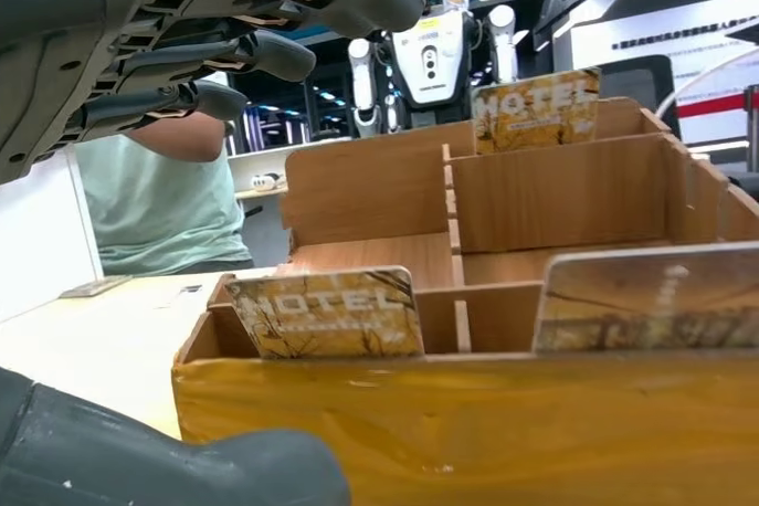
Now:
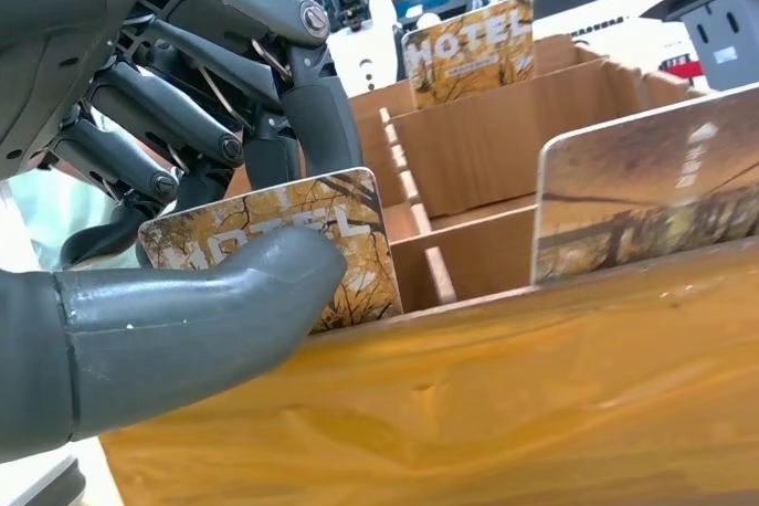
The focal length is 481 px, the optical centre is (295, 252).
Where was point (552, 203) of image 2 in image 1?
[554, 299]
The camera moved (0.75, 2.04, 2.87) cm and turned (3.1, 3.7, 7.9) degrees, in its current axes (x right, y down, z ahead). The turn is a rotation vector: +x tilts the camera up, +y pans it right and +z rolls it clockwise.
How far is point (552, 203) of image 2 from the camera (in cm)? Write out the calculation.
Same point in image 1: (554, 299)
Lens distortion: small
With the camera's turn undone = (554, 299) rotated by (-3.1, -3.7, -7.9) degrees = (522, 290)
Disparity in y = 290 - 203 = 87 px
Pixels from centre = 290 - 252 = 38 px
Depth = (focal length · move down - pixels from centre · move ahead) / disparity = (481 · 2.04 - 38 · 2.87) / 87 = (981.24 - 109.06) / 87 = 872.18 / 87 = 10.0 cm
